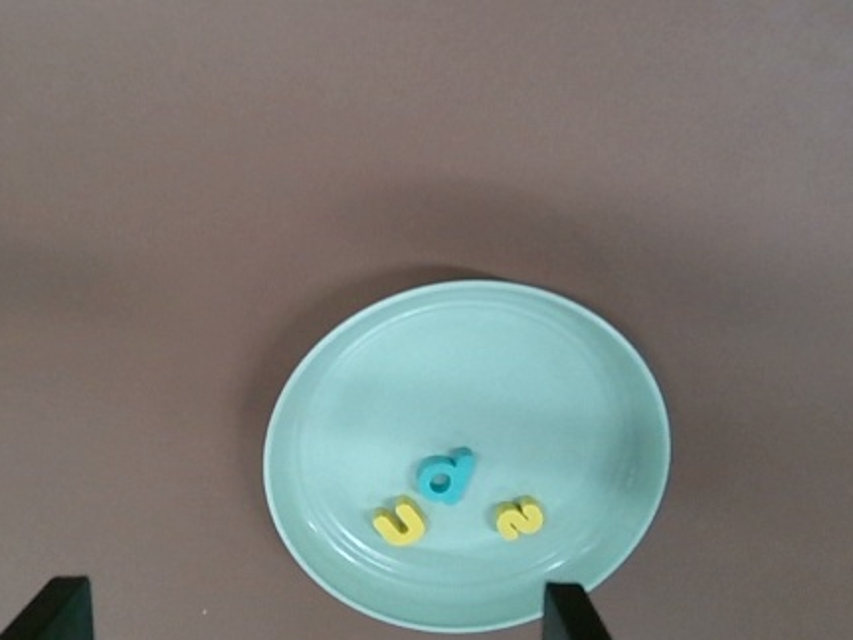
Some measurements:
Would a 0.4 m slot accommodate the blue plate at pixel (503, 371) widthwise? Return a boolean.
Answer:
true
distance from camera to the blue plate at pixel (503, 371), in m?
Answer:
0.377
